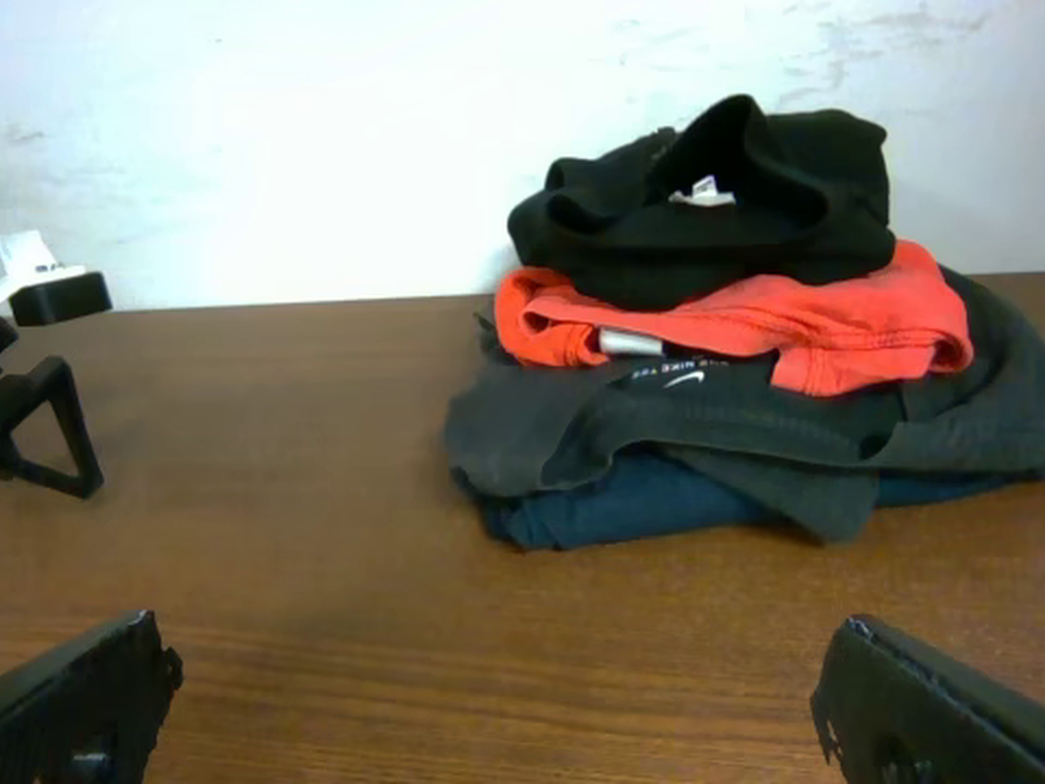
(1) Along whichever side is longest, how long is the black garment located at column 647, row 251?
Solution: Around 21 cm, longest side.
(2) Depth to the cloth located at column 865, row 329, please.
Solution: About 31 cm from the camera.
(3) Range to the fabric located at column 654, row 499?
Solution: Looks like 33 cm.
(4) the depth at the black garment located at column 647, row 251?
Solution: 34 cm from the camera.
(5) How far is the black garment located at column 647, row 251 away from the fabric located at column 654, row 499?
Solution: They're about 12 cm apart.
